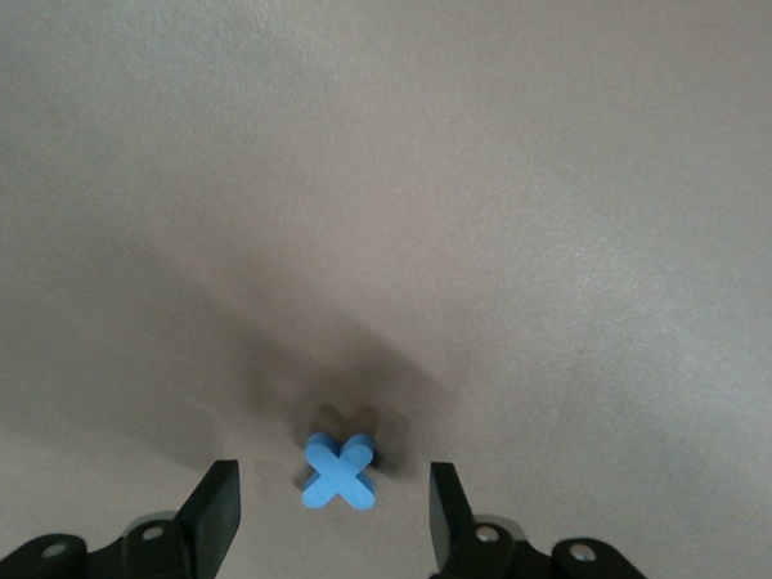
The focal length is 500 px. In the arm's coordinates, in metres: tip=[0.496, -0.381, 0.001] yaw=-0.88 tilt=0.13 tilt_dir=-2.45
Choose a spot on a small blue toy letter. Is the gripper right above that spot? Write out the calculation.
Small blue toy letter: pixel (339, 466)
Spot straight below the gripper: (333, 502)
Offset right in the image ≈ 0.002 m
Offset up in the image ≈ 0.015 m
Image right, in the arm's axes = (cos(yaw), sin(yaw)) = (cos(-0.88), sin(-0.88)) = (0.637, -0.771)
Image up, in the arm's axes = (-sin(yaw), cos(yaw)) = (0.771, 0.637)
Move = offset right * image right + offset up * image up = 0.002 * (0.637, -0.771) + 0.015 * (0.771, 0.637) = (0.013, 0.008) m
Target = tip + move = (0.496, -0.381) + (0.013, 0.008) = (0.509, -0.373) m
Distance to move = sqrt(0.013^2 + 0.008^2) = 0.015 m
Lined up (within 0.02 m)? 0.015 < 0.02, so yes
